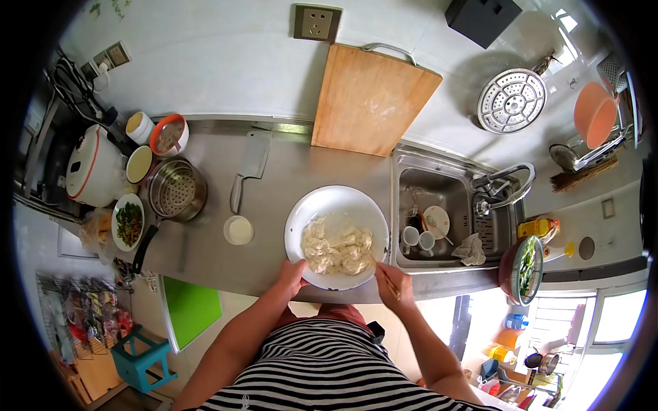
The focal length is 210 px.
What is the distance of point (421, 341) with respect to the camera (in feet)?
1.122

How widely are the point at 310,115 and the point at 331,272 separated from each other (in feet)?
1.478

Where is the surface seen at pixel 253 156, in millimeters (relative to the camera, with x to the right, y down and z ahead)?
(-251, -154, 601)

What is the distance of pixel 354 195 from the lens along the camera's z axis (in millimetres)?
588

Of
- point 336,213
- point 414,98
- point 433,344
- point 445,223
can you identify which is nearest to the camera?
point 433,344

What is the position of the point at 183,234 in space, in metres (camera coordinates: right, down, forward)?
(-0.518, 0.093, 0.581)

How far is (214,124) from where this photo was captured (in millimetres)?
696

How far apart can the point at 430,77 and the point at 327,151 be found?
0.412 metres

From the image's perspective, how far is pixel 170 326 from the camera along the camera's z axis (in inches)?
19.31

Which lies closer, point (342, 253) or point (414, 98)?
point (414, 98)

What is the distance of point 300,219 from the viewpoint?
0.553m

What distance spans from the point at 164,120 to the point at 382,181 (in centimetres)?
83.1

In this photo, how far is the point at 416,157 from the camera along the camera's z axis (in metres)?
0.723

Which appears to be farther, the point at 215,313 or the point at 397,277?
the point at 215,313

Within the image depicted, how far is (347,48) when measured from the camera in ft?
1.083

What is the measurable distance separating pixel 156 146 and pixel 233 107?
0.306 m

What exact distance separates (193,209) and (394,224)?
1.997 ft

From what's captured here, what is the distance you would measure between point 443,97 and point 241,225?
2.085ft

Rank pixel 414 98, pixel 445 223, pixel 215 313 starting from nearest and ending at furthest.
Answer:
pixel 414 98 → pixel 445 223 → pixel 215 313

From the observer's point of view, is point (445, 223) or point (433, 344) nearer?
point (433, 344)

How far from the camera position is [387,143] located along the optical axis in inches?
24.54

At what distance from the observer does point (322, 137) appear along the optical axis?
0.613 meters

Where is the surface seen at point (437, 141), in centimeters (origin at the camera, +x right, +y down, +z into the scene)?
(37.0, -23.6, 67.1)
